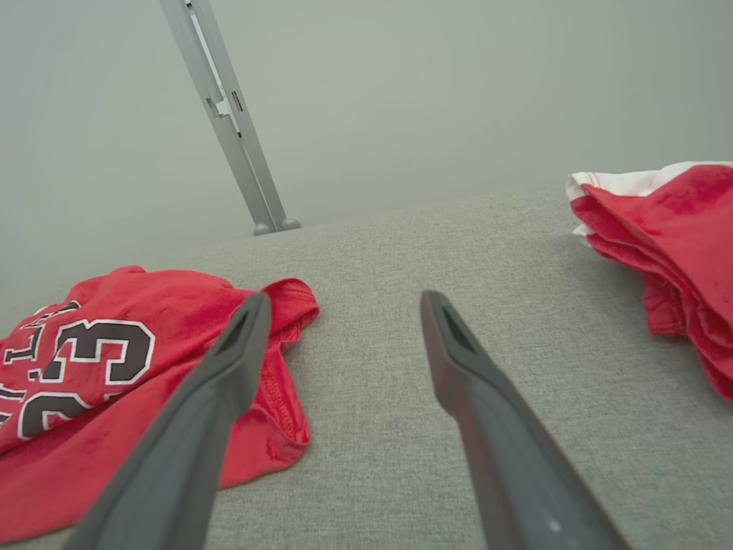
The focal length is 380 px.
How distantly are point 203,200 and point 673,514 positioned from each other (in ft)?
2.727

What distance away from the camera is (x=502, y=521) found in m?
0.064

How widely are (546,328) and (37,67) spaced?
92.4 cm

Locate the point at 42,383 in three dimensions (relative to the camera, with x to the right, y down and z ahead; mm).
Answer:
(-221, 75, 232)

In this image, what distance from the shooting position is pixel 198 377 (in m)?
0.076

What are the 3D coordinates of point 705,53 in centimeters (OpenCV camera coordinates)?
(56.0, -36.6, 64.0)

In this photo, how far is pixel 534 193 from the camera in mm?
423

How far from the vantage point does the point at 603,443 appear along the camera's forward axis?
7.49 inches

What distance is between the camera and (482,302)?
283 millimetres

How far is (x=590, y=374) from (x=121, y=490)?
234 mm

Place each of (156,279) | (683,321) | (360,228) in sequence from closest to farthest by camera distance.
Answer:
(683,321), (156,279), (360,228)

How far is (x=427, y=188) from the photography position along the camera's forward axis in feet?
2.537

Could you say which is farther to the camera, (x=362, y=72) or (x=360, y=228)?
(x=362, y=72)

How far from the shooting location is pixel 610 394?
0.210 metres

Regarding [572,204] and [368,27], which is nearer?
[572,204]

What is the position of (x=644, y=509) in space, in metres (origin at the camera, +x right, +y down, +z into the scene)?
(0.118, 0.100, 0.166)

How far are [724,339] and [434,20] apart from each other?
0.616 meters

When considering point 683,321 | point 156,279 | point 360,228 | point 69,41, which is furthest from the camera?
point 69,41

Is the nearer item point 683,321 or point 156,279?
point 683,321

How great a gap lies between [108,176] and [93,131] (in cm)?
9.3

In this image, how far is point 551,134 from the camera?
2.344 ft

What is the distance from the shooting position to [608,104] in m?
0.686

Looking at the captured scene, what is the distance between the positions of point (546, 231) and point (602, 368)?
154mm
